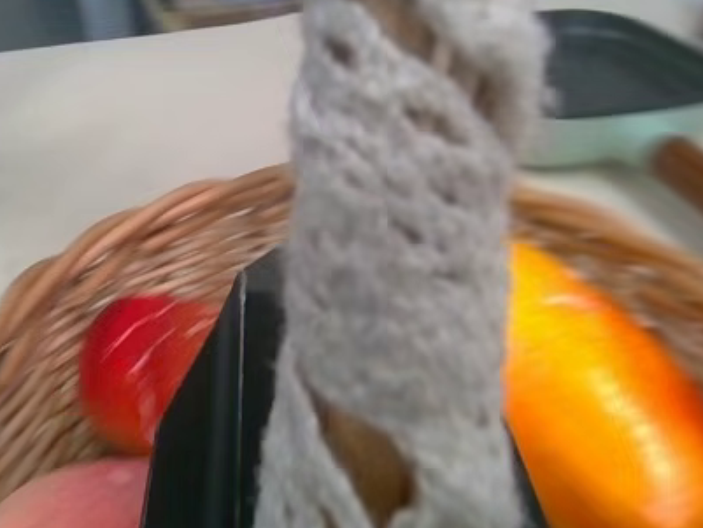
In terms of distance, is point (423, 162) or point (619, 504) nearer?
point (423, 162)

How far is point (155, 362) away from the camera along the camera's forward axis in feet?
0.619

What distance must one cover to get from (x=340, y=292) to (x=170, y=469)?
2.7 centimetres

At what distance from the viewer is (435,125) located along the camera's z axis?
0.171 ft

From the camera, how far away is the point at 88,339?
0.648ft

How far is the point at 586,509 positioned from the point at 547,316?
50mm

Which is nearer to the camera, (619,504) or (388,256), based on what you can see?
(388,256)

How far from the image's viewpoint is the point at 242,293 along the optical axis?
0.083 metres

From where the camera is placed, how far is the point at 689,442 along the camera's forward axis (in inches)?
7.31

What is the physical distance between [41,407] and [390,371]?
0.177 meters

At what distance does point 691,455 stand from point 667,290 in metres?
0.052

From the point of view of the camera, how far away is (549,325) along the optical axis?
7.84 inches

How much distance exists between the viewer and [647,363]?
0.194 meters

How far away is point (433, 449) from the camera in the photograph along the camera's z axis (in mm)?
53

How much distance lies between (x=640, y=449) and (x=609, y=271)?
0.215 feet

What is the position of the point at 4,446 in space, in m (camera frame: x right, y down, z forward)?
(-0.095, 0.050, 0.182)

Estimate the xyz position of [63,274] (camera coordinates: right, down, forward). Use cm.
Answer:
(-8.7, 0.3, 20.1)

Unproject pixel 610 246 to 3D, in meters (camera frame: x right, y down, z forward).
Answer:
(0.081, -0.006, 0.230)

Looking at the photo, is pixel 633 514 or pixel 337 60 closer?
pixel 337 60

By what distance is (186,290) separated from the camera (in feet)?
0.797

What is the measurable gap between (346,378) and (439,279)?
0.010m
